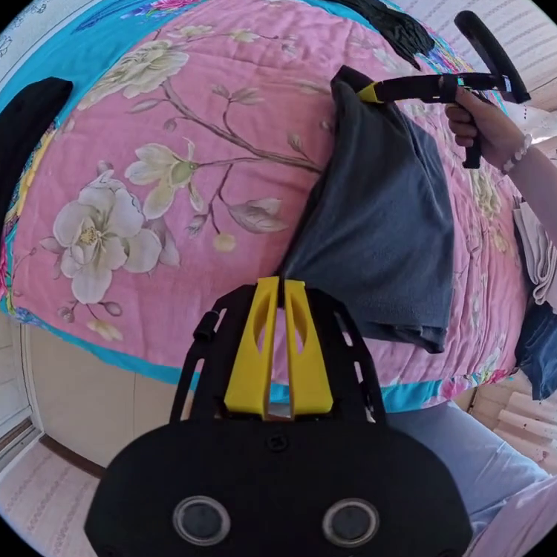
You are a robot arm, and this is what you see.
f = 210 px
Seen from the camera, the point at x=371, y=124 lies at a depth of 20 cm.
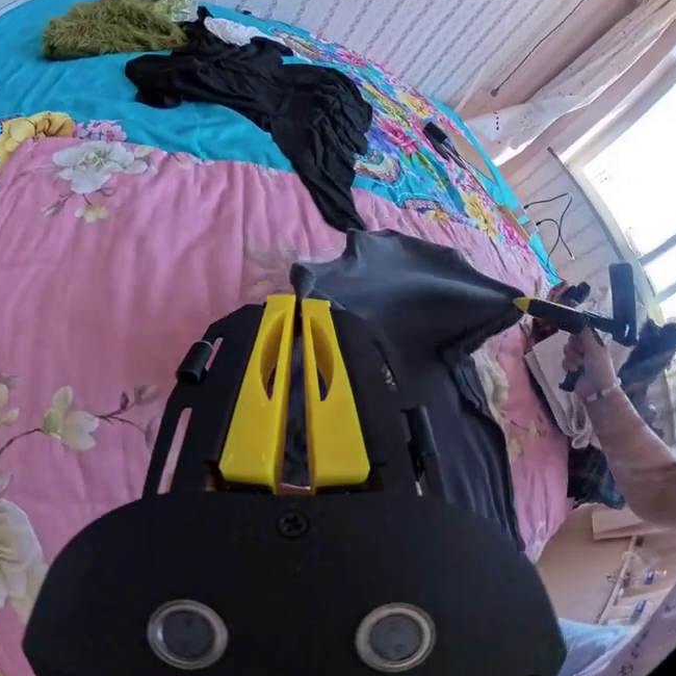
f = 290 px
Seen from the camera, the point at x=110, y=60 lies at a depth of 28 cm.
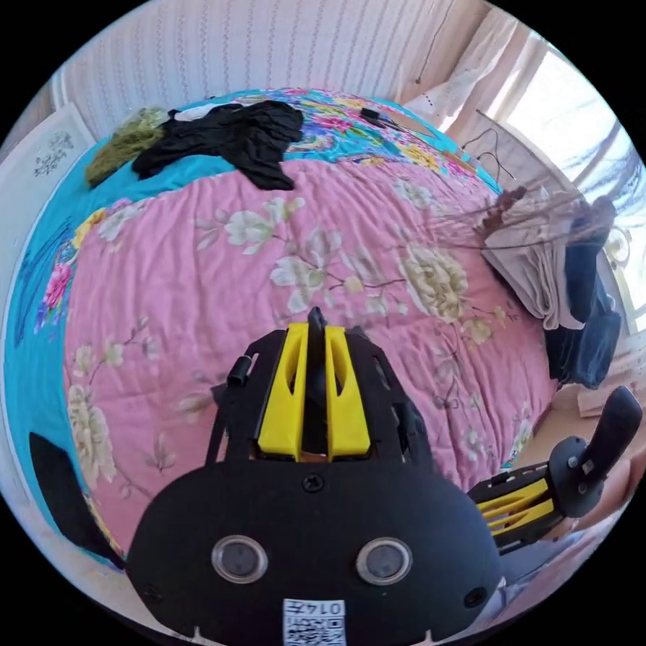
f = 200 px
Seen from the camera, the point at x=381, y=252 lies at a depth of 35 cm.
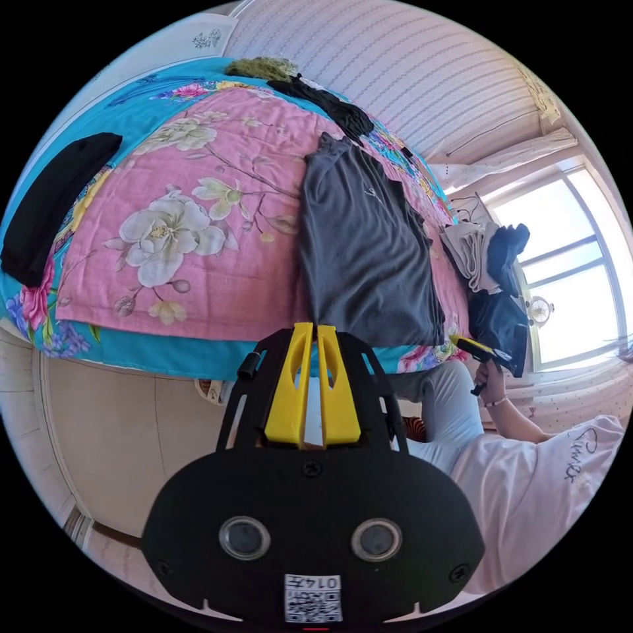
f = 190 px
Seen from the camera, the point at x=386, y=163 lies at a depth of 54 cm.
